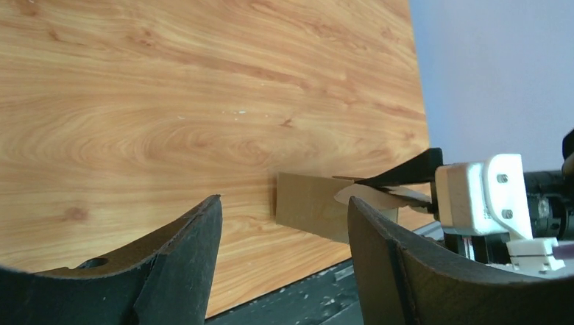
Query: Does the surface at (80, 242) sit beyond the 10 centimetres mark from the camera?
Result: Yes.
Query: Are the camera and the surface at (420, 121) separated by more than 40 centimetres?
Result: Yes.
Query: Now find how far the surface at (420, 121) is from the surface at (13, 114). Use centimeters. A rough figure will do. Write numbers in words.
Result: Seventy-five centimetres.
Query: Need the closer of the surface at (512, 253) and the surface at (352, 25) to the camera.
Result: The surface at (512, 253).
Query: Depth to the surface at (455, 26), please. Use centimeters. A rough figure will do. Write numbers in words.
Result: Seventy-nine centimetres.
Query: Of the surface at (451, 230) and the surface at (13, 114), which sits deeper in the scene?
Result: The surface at (13, 114).
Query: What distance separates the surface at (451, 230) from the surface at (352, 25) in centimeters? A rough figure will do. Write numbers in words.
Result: Fifty centimetres.
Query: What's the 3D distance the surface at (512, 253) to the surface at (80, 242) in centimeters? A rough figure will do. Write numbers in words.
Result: Twenty-nine centimetres.
